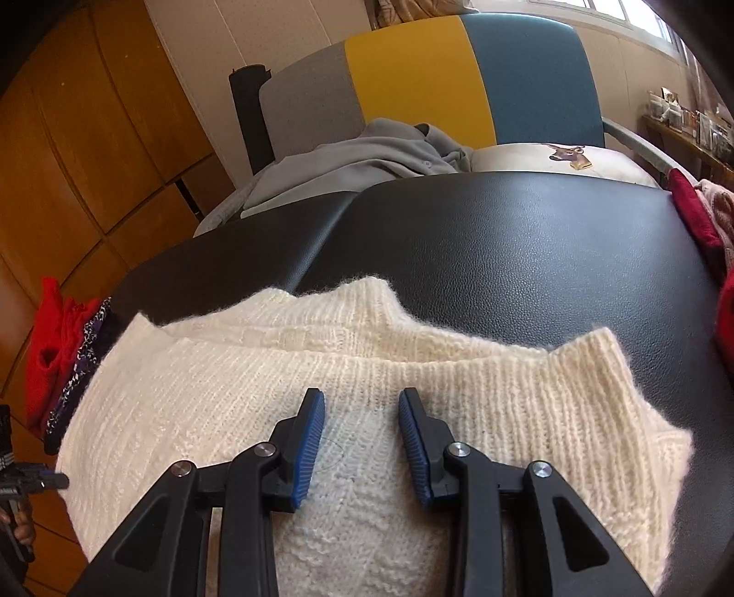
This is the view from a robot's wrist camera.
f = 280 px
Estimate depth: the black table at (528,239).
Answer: 207 mm
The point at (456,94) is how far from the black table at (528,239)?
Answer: 721 mm
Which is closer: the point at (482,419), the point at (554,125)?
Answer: the point at (482,419)
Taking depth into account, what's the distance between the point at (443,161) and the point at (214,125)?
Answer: 1297 mm
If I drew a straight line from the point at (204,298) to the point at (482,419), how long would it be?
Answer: 334 mm
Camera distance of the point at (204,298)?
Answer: 316 mm
